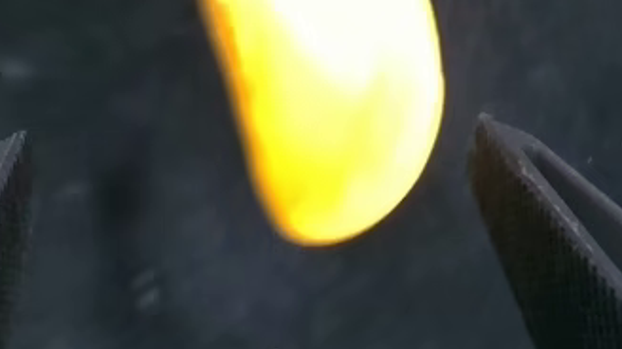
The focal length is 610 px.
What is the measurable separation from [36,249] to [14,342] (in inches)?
0.98

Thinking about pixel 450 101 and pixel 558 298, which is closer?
pixel 558 298

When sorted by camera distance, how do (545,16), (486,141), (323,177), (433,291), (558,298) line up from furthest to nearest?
(545,16) → (433,291) → (323,177) → (486,141) → (558,298)

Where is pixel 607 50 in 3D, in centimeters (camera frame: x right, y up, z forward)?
(10.9, 4.7, 25.1)

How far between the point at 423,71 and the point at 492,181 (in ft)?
0.164

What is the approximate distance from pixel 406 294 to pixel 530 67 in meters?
0.095

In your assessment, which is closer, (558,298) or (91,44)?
(558,298)

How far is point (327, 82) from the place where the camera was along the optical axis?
0.502 ft

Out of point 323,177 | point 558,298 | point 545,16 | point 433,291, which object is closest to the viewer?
point 558,298

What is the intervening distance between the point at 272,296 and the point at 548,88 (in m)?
0.129

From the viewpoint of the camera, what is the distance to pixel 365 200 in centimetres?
16.5

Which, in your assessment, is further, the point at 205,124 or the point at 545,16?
the point at 545,16

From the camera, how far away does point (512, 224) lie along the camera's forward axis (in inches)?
4.51

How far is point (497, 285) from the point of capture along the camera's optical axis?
221mm

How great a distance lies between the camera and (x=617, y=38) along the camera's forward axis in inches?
9.98

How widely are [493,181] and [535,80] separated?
0.128m

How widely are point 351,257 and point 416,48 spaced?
0.229 feet

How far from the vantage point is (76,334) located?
0.157 m

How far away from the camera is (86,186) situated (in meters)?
0.161

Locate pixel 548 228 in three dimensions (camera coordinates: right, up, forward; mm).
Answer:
(36, -8, 103)

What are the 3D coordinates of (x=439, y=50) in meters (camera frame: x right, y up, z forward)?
(0.042, 0.042, 0.218)

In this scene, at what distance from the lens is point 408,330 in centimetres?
20.4

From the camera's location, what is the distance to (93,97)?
0.164 metres
